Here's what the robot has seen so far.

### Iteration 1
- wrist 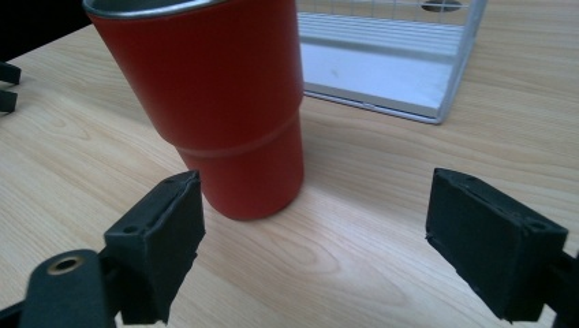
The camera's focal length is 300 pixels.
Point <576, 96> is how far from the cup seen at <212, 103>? The estimated distance from point <576, 96> to the cup seen at <212, 103> is 29.2 centimeters.

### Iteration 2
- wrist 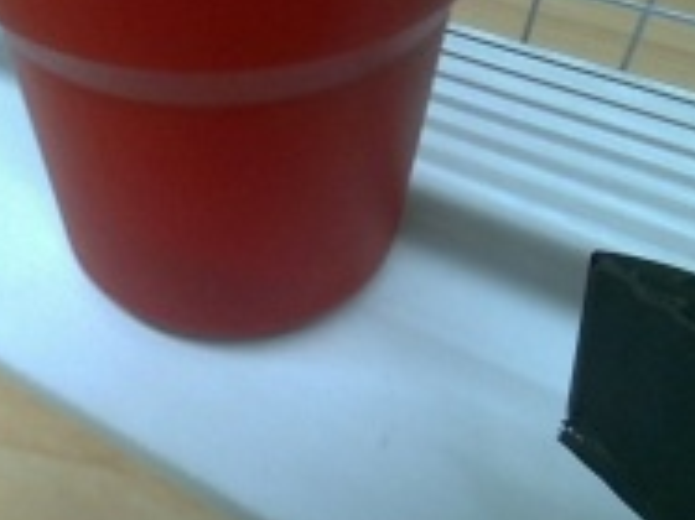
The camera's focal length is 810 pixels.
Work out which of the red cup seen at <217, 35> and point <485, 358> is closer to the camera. From the camera's viewpoint, the closer of the red cup seen at <217, 35> and point <485, 358> is the red cup seen at <217, 35>.
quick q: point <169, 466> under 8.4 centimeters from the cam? No
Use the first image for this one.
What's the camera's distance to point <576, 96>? The camera is separated from point <576, 96> by 24.0 centimeters.
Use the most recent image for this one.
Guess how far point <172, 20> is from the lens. Looking through the camera, point <172, 20> is about 9.6 centimeters away.
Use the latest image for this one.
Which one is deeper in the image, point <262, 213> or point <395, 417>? Seen from the camera, of point <395, 417> and point <262, 213> the further one is point <395, 417>.
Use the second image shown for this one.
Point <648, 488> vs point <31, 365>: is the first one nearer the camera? Yes
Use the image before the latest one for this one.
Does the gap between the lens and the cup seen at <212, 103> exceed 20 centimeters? No
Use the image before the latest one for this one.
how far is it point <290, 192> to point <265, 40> Point <265, 40> lies at a distance from point <290, 192> of about 10.0 centimeters.
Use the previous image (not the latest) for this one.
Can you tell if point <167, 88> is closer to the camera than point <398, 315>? Yes
